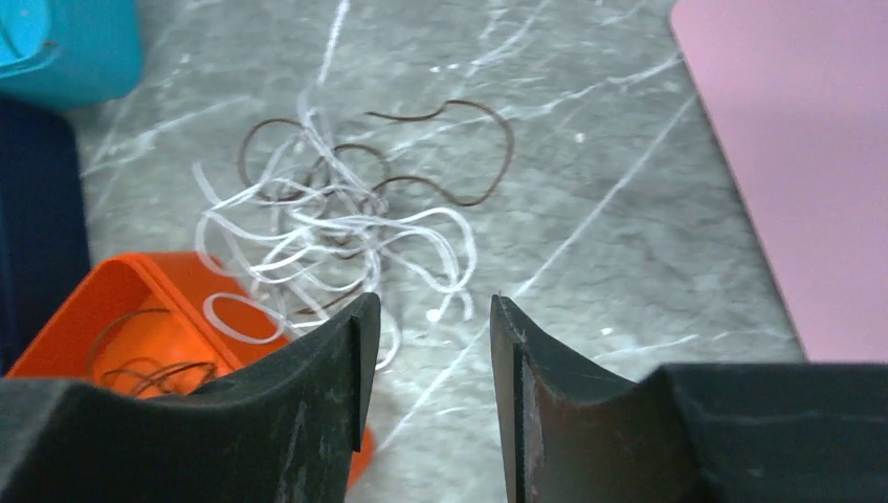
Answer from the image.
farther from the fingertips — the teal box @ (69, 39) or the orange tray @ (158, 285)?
the teal box
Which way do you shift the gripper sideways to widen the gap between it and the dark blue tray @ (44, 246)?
right
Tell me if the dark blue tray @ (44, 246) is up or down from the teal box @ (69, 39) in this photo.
down
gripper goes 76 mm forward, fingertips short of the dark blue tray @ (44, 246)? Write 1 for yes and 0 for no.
1
